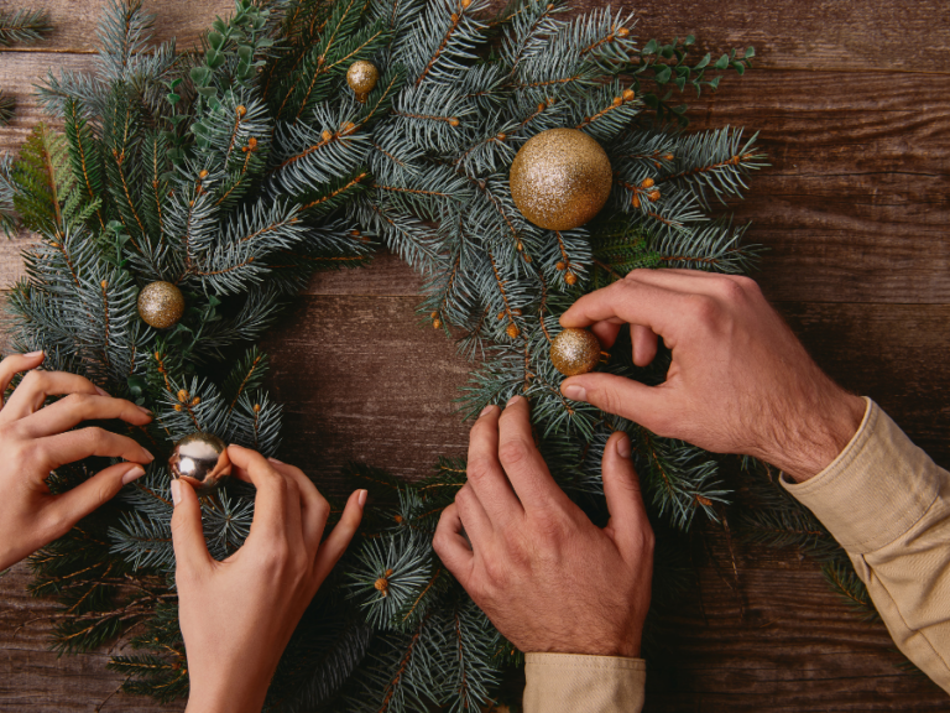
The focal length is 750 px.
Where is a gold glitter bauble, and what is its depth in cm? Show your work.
Pixel: (560, 180)
Opposite edges: (518, 209), (601, 149)
Apparent span = √((601 − 518)² + (209 − 149)²) = 102 px
True span ≈ 5.8 cm
Depth = focal length × true span / apparent span = 750 × 5.8 / 102 = 42.6 cm
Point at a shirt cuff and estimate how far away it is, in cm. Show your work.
Pixel: (872, 487)
Opposite edges: (829, 529), (912, 443)
Apparent span = √((912 − 829)² + (529 − 443)²) = 120 px
True span ≈ 6.9 cm
Depth = focal length × true span / apparent span = 750 × 6.9 / 120 = 43.1 cm
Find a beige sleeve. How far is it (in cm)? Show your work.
Pixel: (583, 683)
Opposite edges: (526, 682), (643, 683)
Apparent span = √((643 − 526)² + (683 − 682)²) = 117 px
True span ≈ 6.8 cm
Depth = focal length × true span / apparent span = 750 × 6.8 / 117 = 43.6 cm
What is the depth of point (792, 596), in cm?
54.4
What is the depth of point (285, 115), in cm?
47.7
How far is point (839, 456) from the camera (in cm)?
42.7
